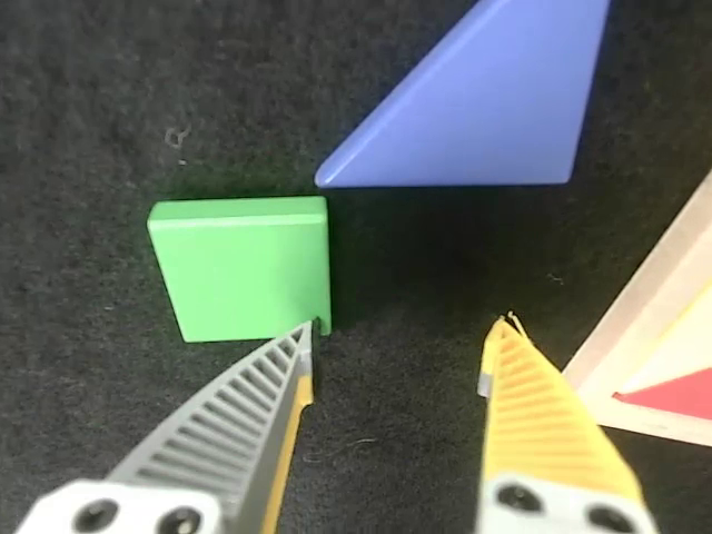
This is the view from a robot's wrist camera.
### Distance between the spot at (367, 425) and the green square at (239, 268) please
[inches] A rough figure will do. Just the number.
3

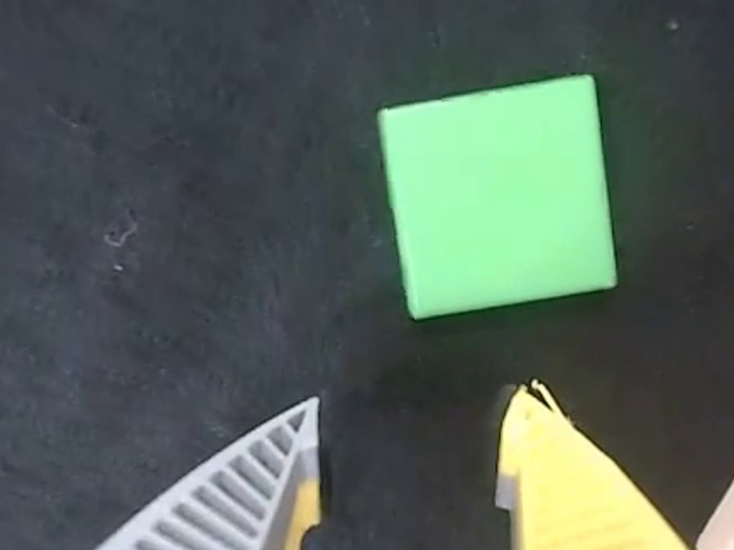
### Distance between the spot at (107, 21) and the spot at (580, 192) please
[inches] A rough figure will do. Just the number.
3

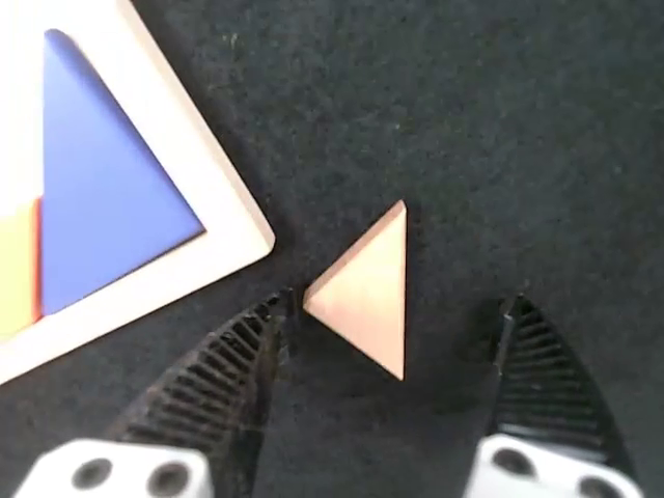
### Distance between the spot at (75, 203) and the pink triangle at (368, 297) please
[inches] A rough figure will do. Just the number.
3

